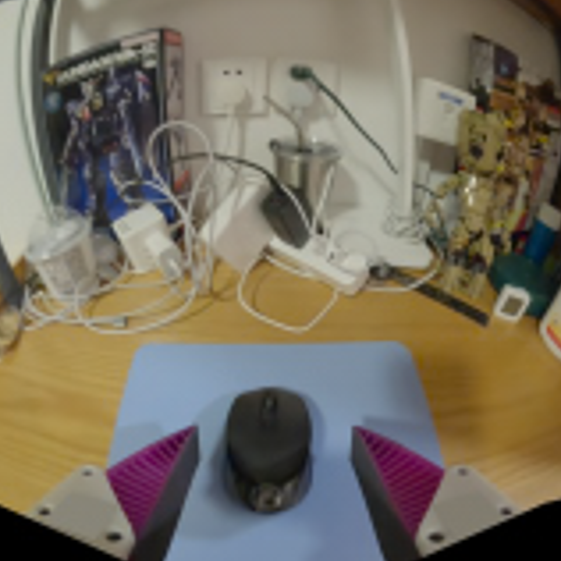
**The point at <516, 250> is how far from the point at <158, 314> (centimetres)? Digits only.**
57.4

**In this picture, how far from the camera is the point at <90, 410> (centimetres)? Digits only.**
22.1

**Which is the more distant of the point at <516, 250> and the point at <158, 314>?**
point at <516, 250>

